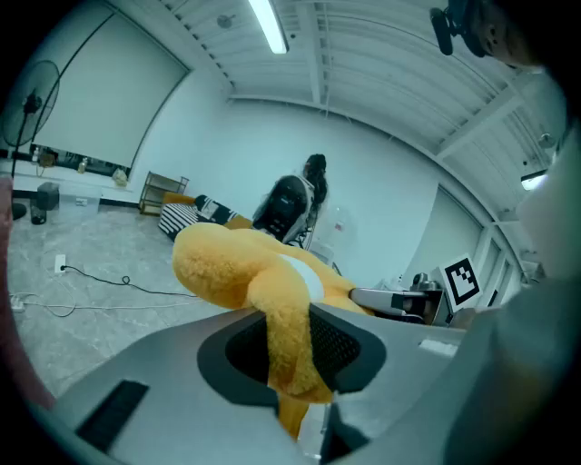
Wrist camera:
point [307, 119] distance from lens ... 1.85 metres.
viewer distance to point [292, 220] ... 0.93 metres.
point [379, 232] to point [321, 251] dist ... 0.86 metres.
